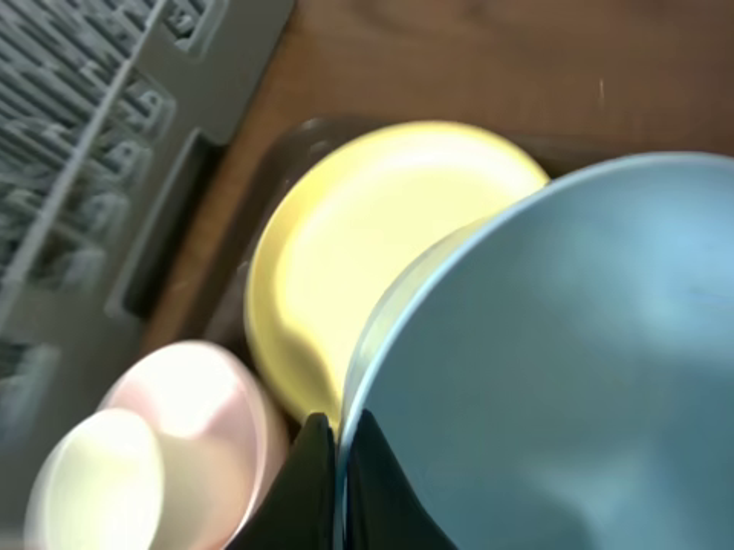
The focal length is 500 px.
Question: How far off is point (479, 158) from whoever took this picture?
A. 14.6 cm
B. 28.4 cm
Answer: B.

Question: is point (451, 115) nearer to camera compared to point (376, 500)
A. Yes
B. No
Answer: B.

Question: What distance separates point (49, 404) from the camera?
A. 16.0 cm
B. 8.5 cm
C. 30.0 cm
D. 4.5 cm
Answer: C.

